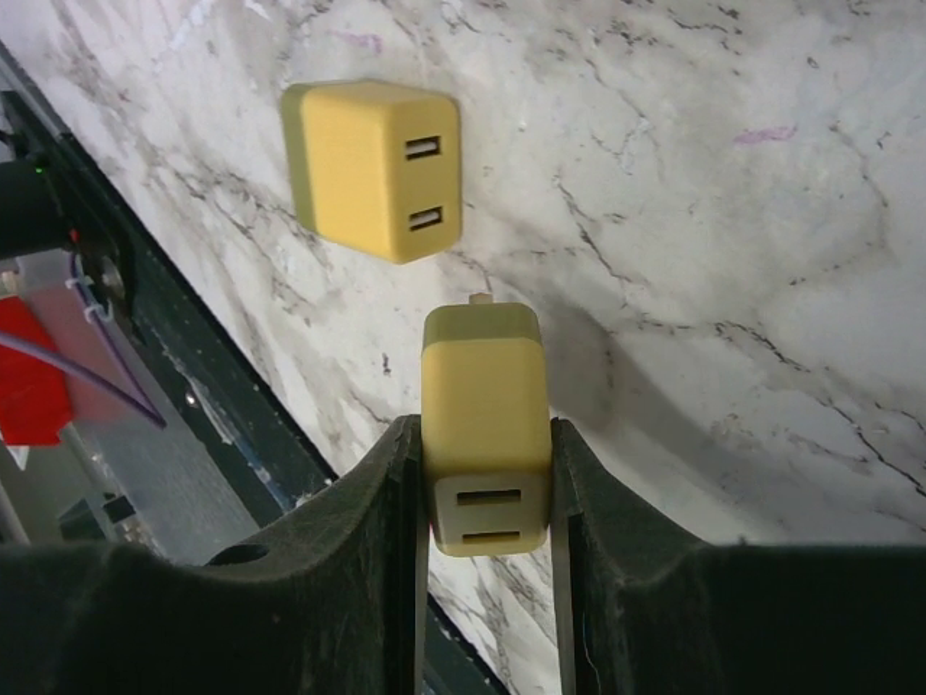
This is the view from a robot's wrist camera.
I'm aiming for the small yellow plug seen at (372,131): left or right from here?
Left
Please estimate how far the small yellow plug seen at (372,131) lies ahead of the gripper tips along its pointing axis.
Approx. 5.2cm
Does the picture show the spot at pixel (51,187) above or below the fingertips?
Above
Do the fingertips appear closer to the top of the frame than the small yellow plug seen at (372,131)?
No
